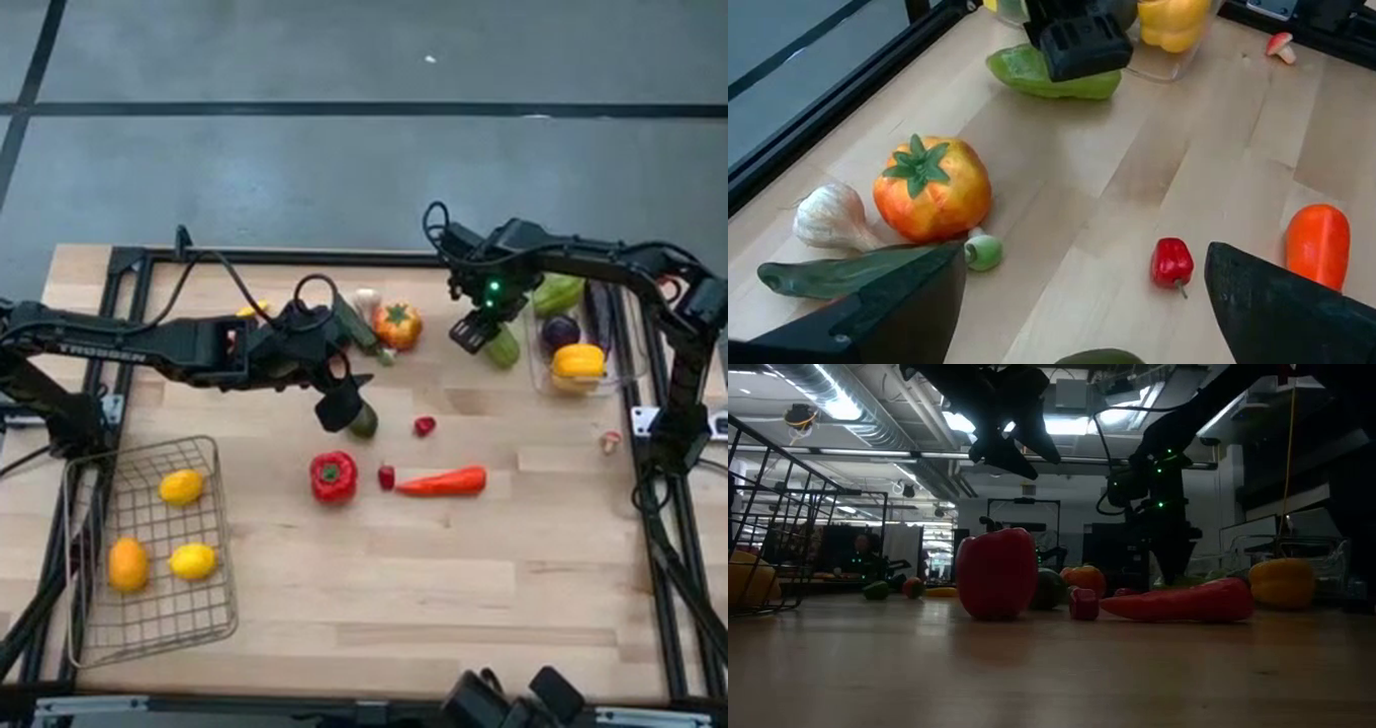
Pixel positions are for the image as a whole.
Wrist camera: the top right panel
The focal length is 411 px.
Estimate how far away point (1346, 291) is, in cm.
30.6
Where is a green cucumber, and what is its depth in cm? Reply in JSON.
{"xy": [834, 272], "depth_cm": 26.6}
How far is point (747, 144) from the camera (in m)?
1.409
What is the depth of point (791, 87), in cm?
156.1
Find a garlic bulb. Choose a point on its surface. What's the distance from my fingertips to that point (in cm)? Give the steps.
Where the fingertips would meet: pixel (1091, 260), depth ≈ 11.0 cm
Garlic bulb: pixel (832, 215), depth ≈ 28.0 cm
Ahead = object depth - fingertip depth = 28.0 - 11.0 = 17.0 cm
Right of the fingertips ≈ -16.2 cm
Down from the fingertips ≈ -0.1 cm
Distance = sqrt(ahead^2 + right^2 + down^2) = sqrt(17.0^2 + (-16.2)^2 + (-0.1)^2) = 23.5 cm
